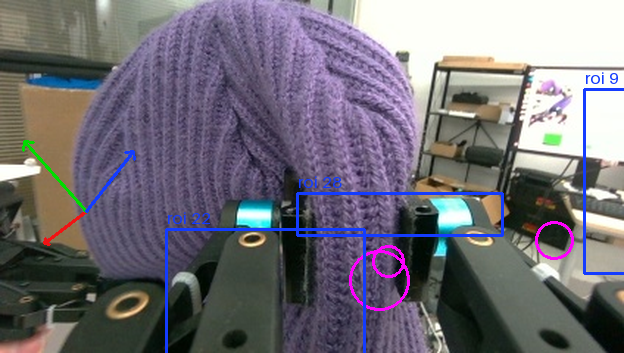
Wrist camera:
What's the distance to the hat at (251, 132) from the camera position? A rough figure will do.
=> 4 inches.
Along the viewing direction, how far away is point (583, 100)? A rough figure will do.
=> 50 inches.
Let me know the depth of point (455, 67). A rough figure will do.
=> 109 inches.
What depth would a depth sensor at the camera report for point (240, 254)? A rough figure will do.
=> 3 inches.
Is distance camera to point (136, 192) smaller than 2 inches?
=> No.
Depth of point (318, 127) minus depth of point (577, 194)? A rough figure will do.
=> -47 inches.
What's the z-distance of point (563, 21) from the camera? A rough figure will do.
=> 95 inches.
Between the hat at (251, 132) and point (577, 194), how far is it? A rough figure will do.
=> 63 inches.
